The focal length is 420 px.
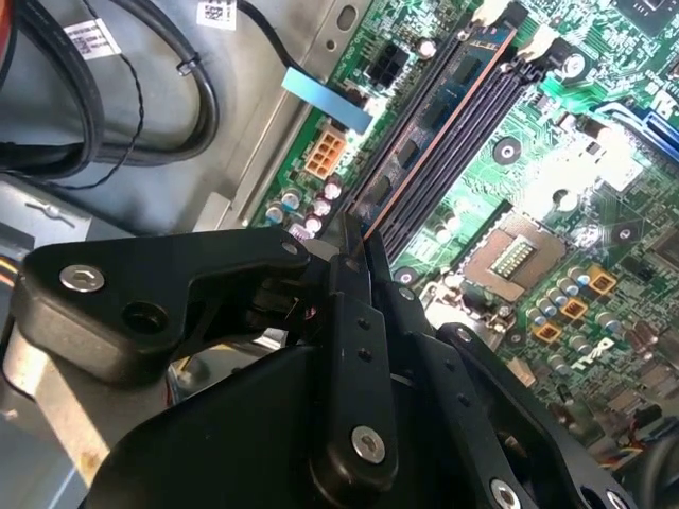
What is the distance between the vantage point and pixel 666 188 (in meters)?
0.188

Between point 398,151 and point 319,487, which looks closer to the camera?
point 319,487

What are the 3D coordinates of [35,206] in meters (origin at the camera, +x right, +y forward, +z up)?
(-0.107, 0.147, 0.017)

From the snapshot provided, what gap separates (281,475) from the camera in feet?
0.198

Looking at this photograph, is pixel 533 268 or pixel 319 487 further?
pixel 533 268

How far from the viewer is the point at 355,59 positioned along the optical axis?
16.3 centimetres

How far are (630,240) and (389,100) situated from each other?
13.7 centimetres

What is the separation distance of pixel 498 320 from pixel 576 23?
0.138m

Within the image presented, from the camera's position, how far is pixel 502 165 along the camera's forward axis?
0.602 feet

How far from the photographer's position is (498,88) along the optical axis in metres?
0.162

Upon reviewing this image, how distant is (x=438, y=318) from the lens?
0.706ft

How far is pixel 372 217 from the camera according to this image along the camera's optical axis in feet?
0.560

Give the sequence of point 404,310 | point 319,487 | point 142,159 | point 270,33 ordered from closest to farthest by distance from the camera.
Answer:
1. point 319,487
2. point 404,310
3. point 270,33
4. point 142,159

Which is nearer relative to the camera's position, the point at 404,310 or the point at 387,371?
the point at 387,371

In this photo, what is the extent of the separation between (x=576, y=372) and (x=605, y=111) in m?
0.152

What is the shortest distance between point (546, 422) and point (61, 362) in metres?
0.097

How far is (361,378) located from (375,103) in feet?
0.405

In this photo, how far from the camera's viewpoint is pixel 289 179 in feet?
0.609

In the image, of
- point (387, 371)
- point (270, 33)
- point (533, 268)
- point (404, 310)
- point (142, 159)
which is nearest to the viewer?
point (387, 371)

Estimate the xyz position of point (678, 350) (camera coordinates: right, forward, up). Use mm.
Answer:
(187, 228, -53)

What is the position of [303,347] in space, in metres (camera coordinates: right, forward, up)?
(-0.007, 0.089, -0.020)

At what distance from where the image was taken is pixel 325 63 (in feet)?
0.564

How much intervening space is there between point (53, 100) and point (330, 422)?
19.4cm
